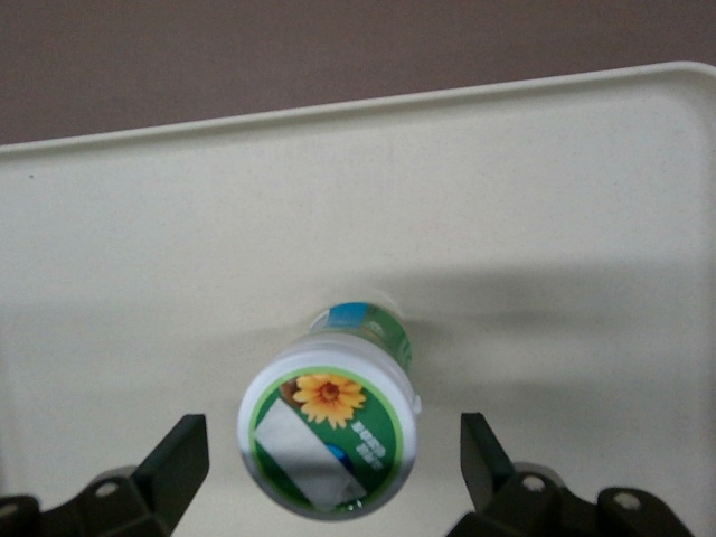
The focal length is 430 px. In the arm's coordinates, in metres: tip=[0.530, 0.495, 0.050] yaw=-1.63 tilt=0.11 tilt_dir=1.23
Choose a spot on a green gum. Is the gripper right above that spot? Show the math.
Green gum: pixel (332, 434)
Where the gripper would land: (336, 417)
Error right in the image ~ 0.004 m
Error up in the image ~ 0.006 m, after correcting for the viewing angle (in raw pixels, the point is below the landing spot)
Image right, in the arm's axes = (cos(yaw), sin(yaw)) = (cos(-1.63), sin(-1.63)) = (-0.059, -0.998)
Image up, in the arm's axes = (-sin(yaw), cos(yaw)) = (0.998, -0.059)
Move = error right * image right + error up * image up = 0.004 * (-0.059, -0.998) + 0.006 * (0.998, -0.059) = (0.006, -0.004) m
Goal = tip + move = (0.530, 0.495) + (0.006, -0.004) = (0.536, 0.491) m
Length of the move = sqrt(0.006**2 + (-0.004)**2) = 0.007 m
Lined up (within 0.02 m)? 0.007 < 0.02, so yes
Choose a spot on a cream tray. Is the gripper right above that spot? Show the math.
Cream tray: pixel (561, 224)
Where the gripper would land: (336, 417)
Error right in the image ~ 0.095 m
Error up in the image ~ 0.067 m
Image right, in the arm's axes = (cos(yaw), sin(yaw)) = (cos(-1.63), sin(-1.63)) = (-0.059, -0.998)
Image up, in the arm's axes = (-sin(yaw), cos(yaw)) = (0.998, -0.059)
Move = error right * image right + error up * image up = 0.095 * (-0.059, -0.998) + 0.067 * (0.998, -0.059) = (0.061, -0.099) m
Goal = tip + move = (0.530, 0.495) + (0.061, -0.099) = (0.591, 0.396) m
Length of the move = sqrt(0.061**2 + (-0.099)**2) = 0.116 m
Lined up (within 0.02 m)? 0.116 >= 0.02, so no
